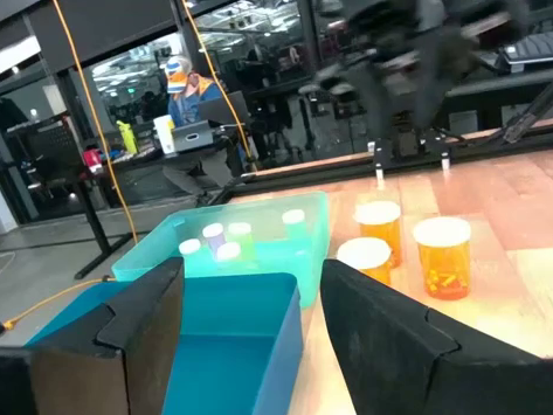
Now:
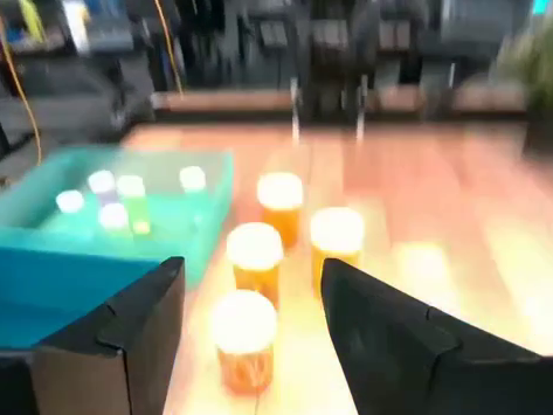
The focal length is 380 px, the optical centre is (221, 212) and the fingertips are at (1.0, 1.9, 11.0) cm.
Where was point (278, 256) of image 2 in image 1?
[389, 258]
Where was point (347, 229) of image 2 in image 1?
[457, 233]
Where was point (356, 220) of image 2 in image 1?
[459, 221]
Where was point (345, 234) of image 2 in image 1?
[456, 235]
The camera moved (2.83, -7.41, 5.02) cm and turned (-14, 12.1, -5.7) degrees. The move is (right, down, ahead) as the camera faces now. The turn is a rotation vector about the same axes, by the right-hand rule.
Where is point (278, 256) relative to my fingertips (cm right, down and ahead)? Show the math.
Match in image 1: (389, 258)
Lens distortion: small
With the camera's turn undone = (389, 258) rotated by (14, -12.1, 5.7) degrees = (299, 176)
Parallax in y = 176 − 256 = -80 px
Pixels from centre = 176 − 212 = -36 px
Depth = (focal length × move down − pixels from centre × move ahead) ÷ parallax = (380 × (-7.41) − (-36) × 5.02) ÷ (-80) = (-2815.8 − (-180.72)) ÷ (-80) = -2635.08 ÷ (-80) = 32.9 cm
Right of the camera = (x − centre x) × depth ÷ focal length = (278 − 221) × 32.9 ÷ 380 = 4.9 cm
Down from the camera = (y − centre y) × depth ÷ focal length = (256 − 212) × 32.9 ÷ 380 = 3.8 cm
Offset = (right, down, depth) − fingertips = (4.9, 3.8, 32.9) − (1.0, 1.9, 11.0) = (3.9, 1.9, 21.9) cm
Is that point where the fingertips would close? no
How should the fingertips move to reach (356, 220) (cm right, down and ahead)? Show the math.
Match in image 1: (459, 221)
Lens distortion: small
With the camera's turn undone = (459, 221) rotated by (14, -12.1, 5.7) degrees = (364, 149)
Parallax in y = 149 − 220 = -71 px
Pixels from centre = 149 − 212 = -63 px
Depth = (focal length × move down − pixels from centre × move ahead) ÷ parallax = (380 × (-7.41) − (-63) × 5.02) ÷ (-71) = (-2815.8 − (-316.26)) ÷ (-71) = -2499.54 ÷ (-71) = 35.2 cm
Right of the camera = (x − centre x) × depth ÷ focal length = (356 − 221) × 35.2 ÷ 380 = 12.5 cm
Down from the camera = (y − centre y) × depth ÷ focal length = (220 − 212) × 35.2 ÷ 380 = 0.7 cm
Offset = (right, down, depth) − fingertips = (12.5, 0.7, 35.2) − (1.0, 1.9, 11.0) = (11.5, -1.2, 24.2) cm
Is that point where the fingertips would close? no
